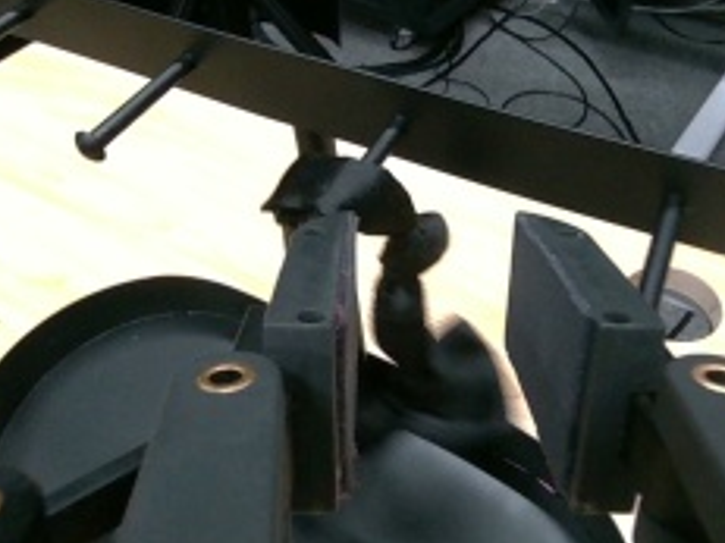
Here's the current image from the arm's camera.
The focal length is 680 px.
[request] I want to know how far point (29, 315) is from the camera. (in m) Round it.
[reply] 0.38 meters
[request] From the camera's point of view, is point (299, 139) more than 0.46 meters away?
[reply] no
[request] Now find how far point (604, 409) is from point (130, 199). (in m) Round it.
[reply] 0.41 meters
[request] Compute the norm of the vector from point (299, 139) to point (177, 343). (in m) Round it.
[reply] 0.19 meters
[request] Estimate depth: point (337, 89). (in m) Round it.
[reply] 0.17 meters
